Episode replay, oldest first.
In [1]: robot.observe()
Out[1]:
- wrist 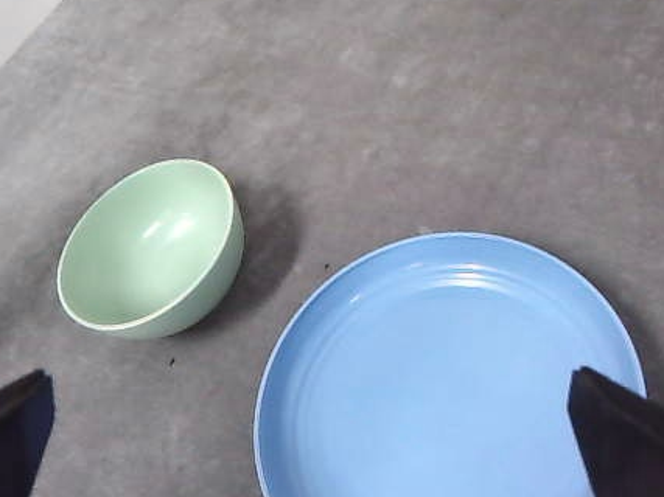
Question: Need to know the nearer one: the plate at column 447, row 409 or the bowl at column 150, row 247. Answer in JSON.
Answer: {"answer": "plate"}

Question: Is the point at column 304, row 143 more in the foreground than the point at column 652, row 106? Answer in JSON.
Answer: {"answer": false}

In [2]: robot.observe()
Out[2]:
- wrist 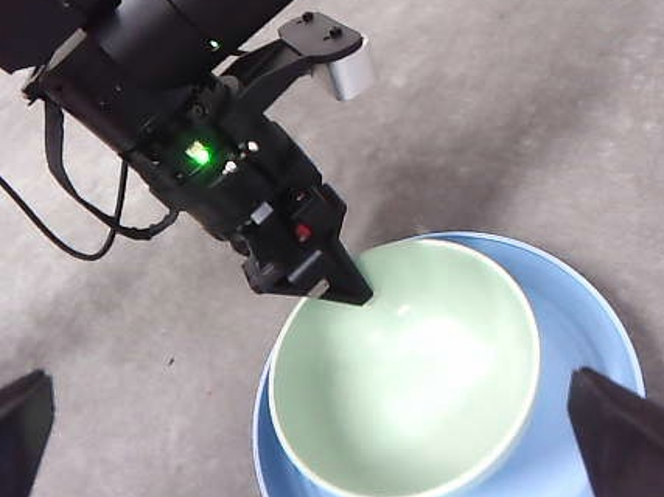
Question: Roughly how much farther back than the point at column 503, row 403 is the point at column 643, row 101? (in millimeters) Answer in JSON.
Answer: {"answer_mm": 94}

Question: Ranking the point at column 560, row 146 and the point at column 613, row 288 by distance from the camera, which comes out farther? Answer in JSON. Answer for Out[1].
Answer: {"answer": "point at column 560, row 146"}

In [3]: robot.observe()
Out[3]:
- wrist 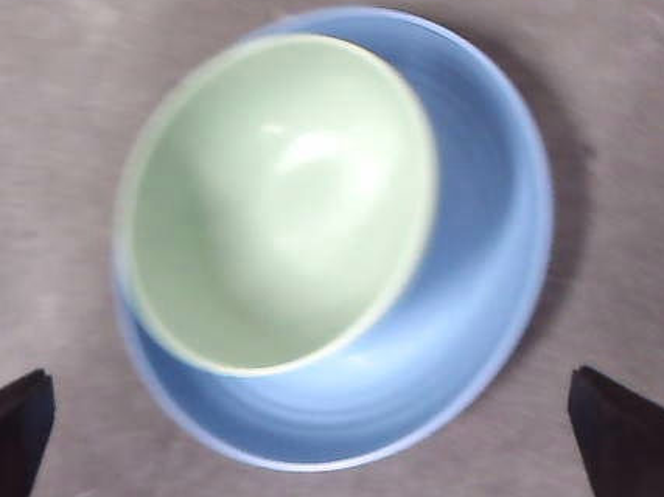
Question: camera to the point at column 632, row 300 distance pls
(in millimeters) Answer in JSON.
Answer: {"answer_mm": 268}

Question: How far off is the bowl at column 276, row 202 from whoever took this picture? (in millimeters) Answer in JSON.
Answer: {"answer_mm": 330}

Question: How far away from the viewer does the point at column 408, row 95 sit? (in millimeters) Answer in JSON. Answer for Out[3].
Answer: {"answer_mm": 257}

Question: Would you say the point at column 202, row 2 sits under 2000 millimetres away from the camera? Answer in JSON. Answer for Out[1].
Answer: {"answer": true}

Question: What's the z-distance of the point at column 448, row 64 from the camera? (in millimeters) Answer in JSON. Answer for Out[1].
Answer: {"answer_mm": 521}

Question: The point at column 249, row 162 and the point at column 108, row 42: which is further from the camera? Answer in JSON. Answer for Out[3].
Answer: {"answer": "point at column 108, row 42"}

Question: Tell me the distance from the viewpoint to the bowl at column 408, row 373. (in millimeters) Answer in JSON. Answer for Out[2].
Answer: {"answer_mm": 378}

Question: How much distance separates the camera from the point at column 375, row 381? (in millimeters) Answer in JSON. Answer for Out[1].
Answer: {"answer_mm": 395}

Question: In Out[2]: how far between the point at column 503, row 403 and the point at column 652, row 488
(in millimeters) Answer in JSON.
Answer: {"answer_mm": 252}

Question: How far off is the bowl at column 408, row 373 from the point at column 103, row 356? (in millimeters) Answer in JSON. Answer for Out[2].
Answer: {"answer_mm": 229}

